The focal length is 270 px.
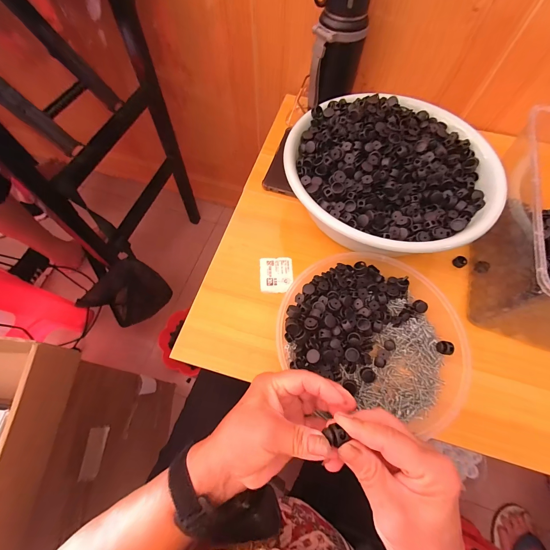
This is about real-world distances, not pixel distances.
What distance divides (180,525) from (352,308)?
279 mm

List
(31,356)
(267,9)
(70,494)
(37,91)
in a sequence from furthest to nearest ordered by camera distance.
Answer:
(37,91) → (267,9) → (70,494) → (31,356)

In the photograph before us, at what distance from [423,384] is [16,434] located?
0.451 meters

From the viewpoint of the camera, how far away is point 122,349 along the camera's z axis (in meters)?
0.918

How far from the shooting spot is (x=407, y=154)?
382 mm

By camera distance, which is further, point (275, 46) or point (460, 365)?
point (275, 46)

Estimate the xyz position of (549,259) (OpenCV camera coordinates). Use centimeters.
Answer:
(41.7, -2.3, 41.3)

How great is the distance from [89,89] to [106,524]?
69.2cm

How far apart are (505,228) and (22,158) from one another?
759 millimetres

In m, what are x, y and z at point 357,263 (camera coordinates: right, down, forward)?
(0.118, -0.016, 0.387)

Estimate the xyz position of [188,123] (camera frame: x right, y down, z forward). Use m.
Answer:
(-0.266, -0.468, 0.840)

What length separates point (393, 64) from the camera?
1.754ft

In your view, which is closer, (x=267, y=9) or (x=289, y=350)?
(x=289, y=350)

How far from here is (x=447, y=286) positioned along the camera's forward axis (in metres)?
0.444

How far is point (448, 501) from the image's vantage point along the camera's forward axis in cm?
18.0

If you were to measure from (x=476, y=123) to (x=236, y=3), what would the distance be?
544mm

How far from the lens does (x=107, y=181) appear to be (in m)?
1.110

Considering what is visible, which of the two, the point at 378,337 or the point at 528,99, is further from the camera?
the point at 528,99

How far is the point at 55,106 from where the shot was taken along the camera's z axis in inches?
19.59

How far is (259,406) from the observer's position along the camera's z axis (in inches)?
9.15

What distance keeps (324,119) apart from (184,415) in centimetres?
49.6

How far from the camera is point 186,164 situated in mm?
964

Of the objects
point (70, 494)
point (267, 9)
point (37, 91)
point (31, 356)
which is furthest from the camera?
point (37, 91)
